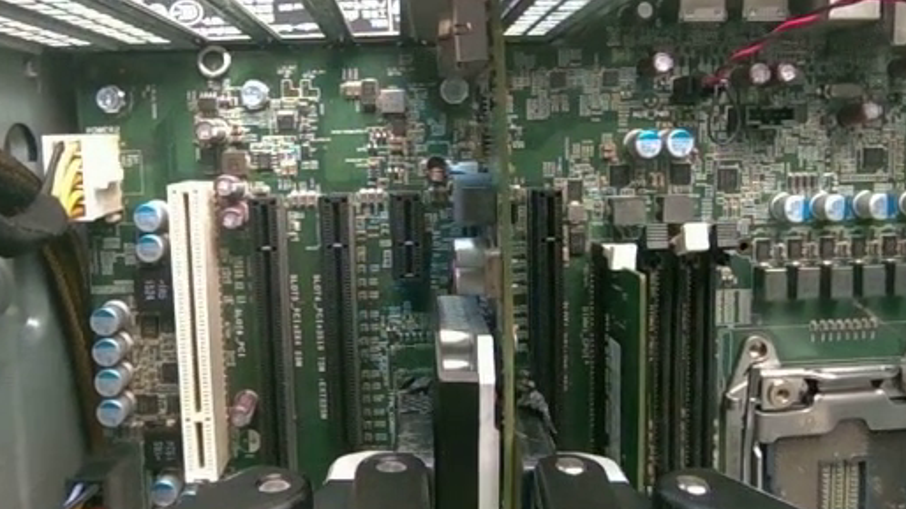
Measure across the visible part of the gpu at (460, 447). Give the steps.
Actual size ≈ 1.2 cm
Edge pixels: (433, 448), (498, 447)
Apparent size = √((498 − 433)² + (448 − 447)²) = 65 px
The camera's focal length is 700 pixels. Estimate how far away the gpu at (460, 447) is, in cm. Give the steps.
Depth = focal length × actual size ÷ apparent size = 700 × 1.2 ÷ 65 = 12.9 cm
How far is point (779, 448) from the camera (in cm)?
21.6
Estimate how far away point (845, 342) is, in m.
0.216
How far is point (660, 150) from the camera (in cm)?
20.3
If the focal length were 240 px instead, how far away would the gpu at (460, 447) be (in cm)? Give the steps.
Depth = focal length × actual size ÷ apparent size = 240 × 1.2 ÷ 65 = 4.4 cm
